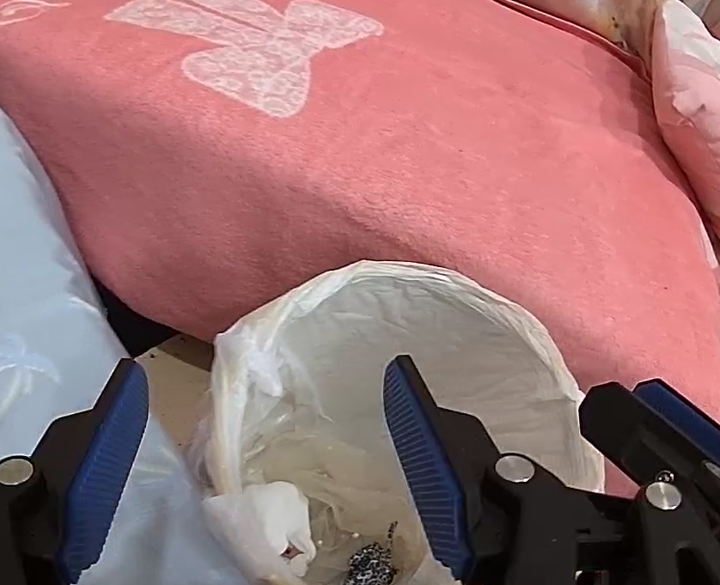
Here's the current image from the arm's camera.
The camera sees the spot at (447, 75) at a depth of 52 cm.
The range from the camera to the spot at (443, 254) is 37 cm.
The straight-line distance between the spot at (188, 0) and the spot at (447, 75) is 28 cm.
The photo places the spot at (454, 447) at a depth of 9 cm.
